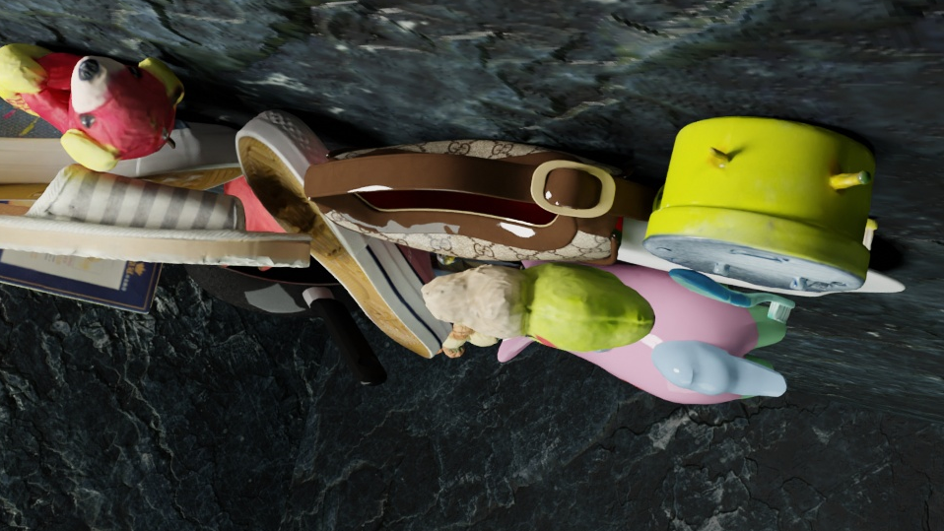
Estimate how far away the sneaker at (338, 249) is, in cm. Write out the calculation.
Opposite edges: (246, 123), (444, 338)
True span parallel to the image plane ≈ 19.4 cm
Span in pixels = √((444 − 246)² + (338 − 123)²) = 292 px
Focal length ≈ 900 px
Depth = focal length × true span ÷ span in pixels = 900 × 19.4 ÷ 292 = 59.8 cm
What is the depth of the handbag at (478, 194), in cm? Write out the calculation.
Opposite edges: (303, 185), (651, 210)
True span parallel to the image plane ≈ 17.1 cm
Span in pixels = √((651 − 303)² + (210 − 185)²) = 349 px
Depth = focal length × true span ÷ span in pixels = 900 × 17.1 ÷ 349 = 44.1 cm
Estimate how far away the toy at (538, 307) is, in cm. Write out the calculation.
Opposite edges: (426, 306), (652, 306)
True span parallel to the image plane ≈ 12.1 cm
Span in pixels = 652 − 426 = 226 px
Depth = focal length × true span ÷ span in pixels = 900 × 12.1 ÷ 226 = 48.2 cm
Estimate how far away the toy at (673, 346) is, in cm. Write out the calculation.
Opposite edges: (598, 268), (776, 330)
True span parallel to the image plane ≈ 14.1 cm
Span in pixels = √((776 − 598)² + (330 − 268)²) = 188 px
Depth = focal length × true span ÷ span in pixels = 900 × 14.1 ÷ 188 = 67.5 cm
